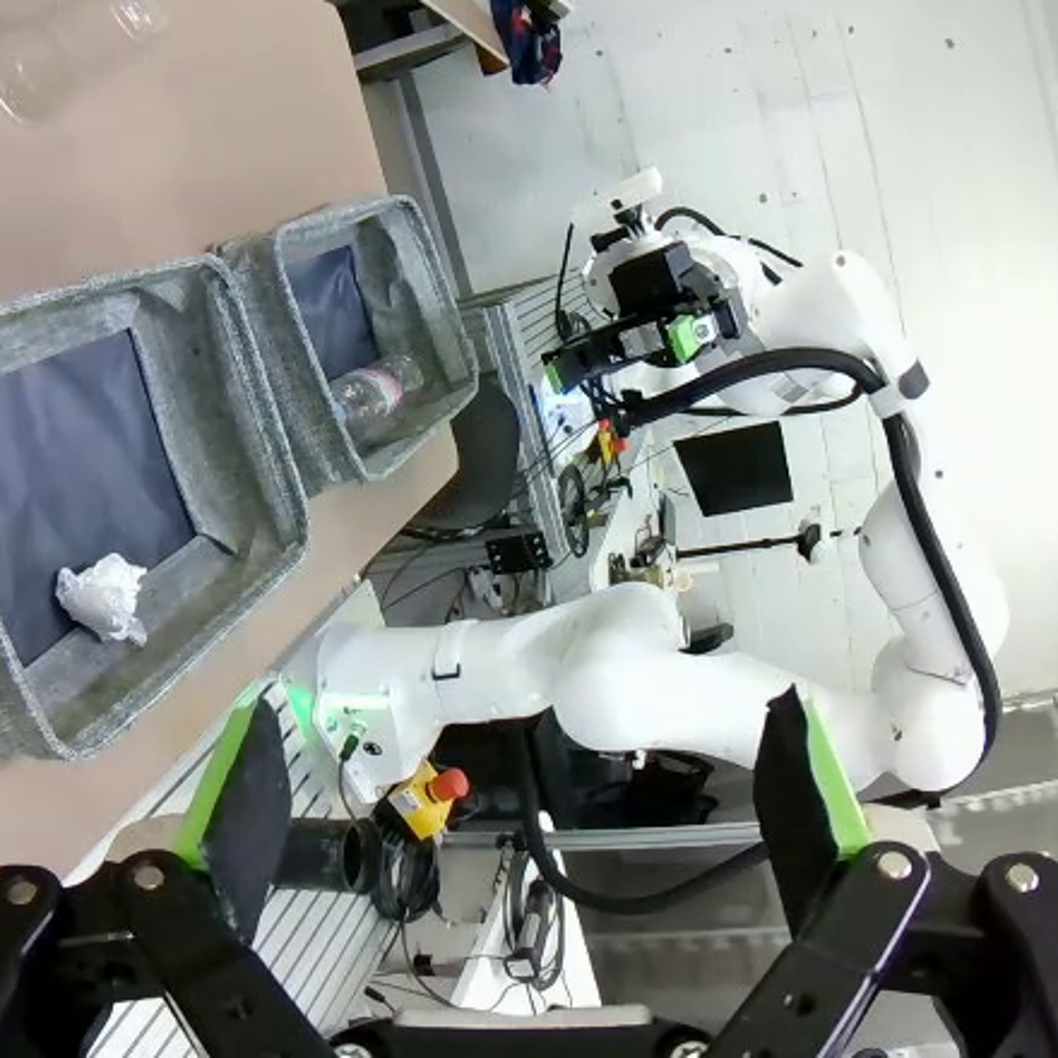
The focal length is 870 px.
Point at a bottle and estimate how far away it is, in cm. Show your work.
Location: (371, 395)
Endpoints: (367, 366), (393, 418)
Size in pixels = √((393 − 367)² + (418 − 366)²) = 58 px
True size ≈ 5.3 cm
Distance from the camera = focal length × true size / size in pixels = 870 × 5.3 / 58 = 79.5 cm
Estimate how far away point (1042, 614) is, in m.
3.277
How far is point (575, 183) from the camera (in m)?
3.382
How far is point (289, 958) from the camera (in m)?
0.841
